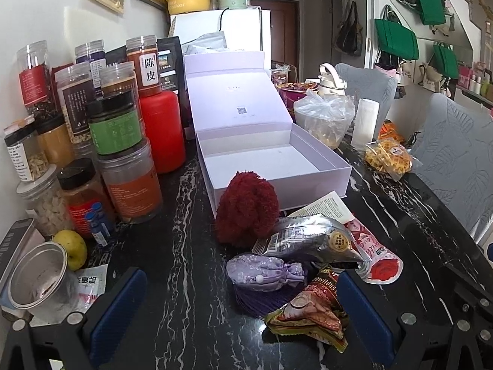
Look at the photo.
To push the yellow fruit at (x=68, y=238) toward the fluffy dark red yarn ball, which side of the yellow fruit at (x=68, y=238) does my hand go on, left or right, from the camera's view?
Left.
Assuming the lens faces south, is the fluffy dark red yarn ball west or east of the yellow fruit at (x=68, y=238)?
West.
